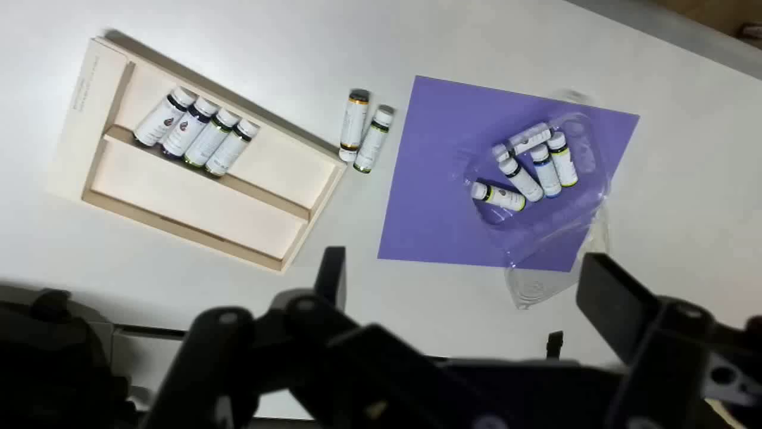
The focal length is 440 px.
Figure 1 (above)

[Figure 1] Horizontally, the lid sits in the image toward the right.
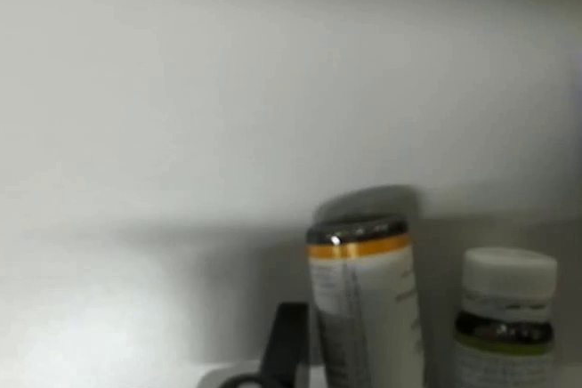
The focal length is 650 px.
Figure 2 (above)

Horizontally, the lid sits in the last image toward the right.
